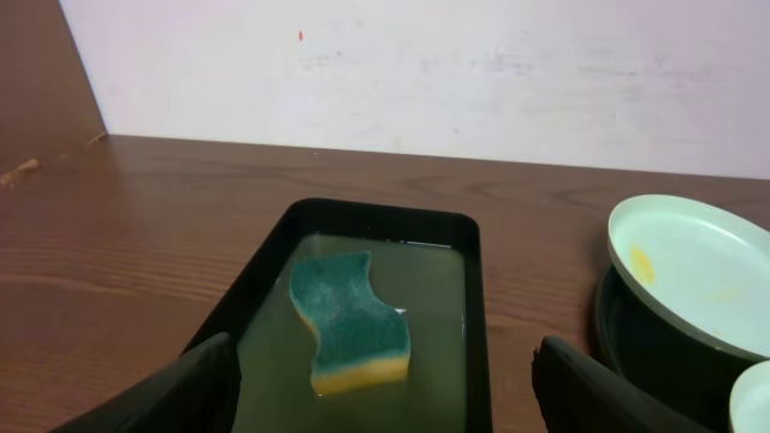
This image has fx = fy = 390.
As pictured, are the gripper fingers to the left or the right of the round black tray near (x=682, y=372)?
Answer: left
camera fixed. does the white plate near (x=688, y=250) move left or right to get centred horizontally?
Answer: left
Relative to the small rectangular tray near (x=317, y=215), tell me if the round black tray near (x=682, y=372) is right or left in the image.
Answer: right
in the photo, does the white plate near (x=688, y=250) have to go down or up to get to the round black tray near (x=682, y=372)?
Answer: down
Which is it in the photo: is the small rectangular tray near (x=317, y=215) up or down from the round black tray near (x=682, y=372)?
Answer: up
